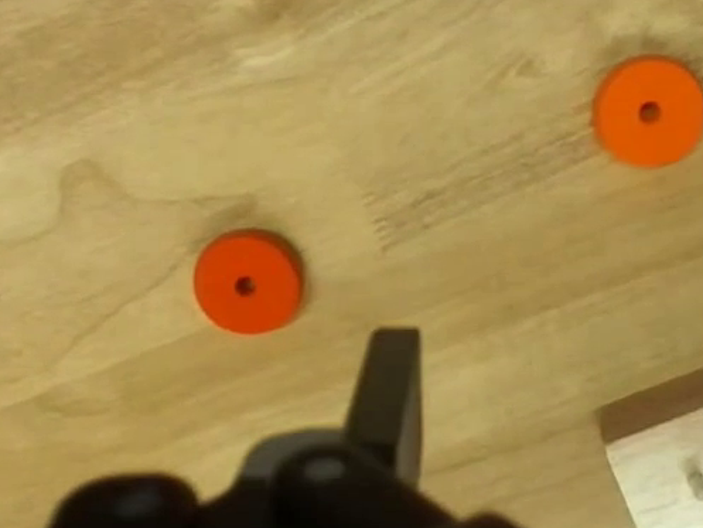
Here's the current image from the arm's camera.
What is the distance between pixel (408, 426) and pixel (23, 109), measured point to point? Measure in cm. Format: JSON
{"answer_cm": 26}
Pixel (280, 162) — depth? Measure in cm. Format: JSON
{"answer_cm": 36}
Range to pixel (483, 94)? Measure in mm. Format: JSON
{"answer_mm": 343}
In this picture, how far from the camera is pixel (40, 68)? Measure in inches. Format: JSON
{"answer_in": 14}
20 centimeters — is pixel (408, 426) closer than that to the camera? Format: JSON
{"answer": true}
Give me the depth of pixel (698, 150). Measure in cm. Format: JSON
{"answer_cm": 34}
